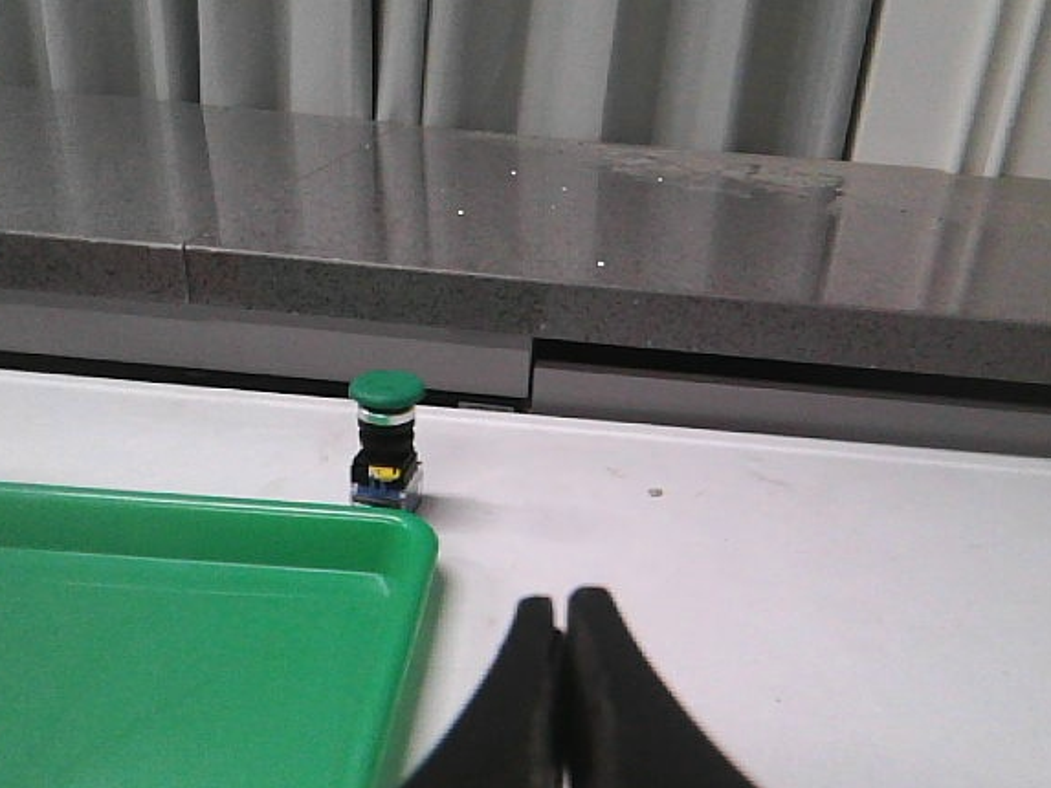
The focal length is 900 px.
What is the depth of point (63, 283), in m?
0.597
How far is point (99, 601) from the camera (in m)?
0.413
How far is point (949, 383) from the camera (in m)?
0.613
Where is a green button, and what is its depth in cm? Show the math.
Location: (382, 389)
Edge pixels: (349, 391), (424, 391)
Size in the image = 424 - 349 = 75 px
Actual size: about 3.8 cm
Depth = focal length * actual size / size in the image = 900 * 3.8 / 75 = 45.6 cm
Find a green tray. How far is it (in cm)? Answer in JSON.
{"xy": [193, 656], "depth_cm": 38.6}
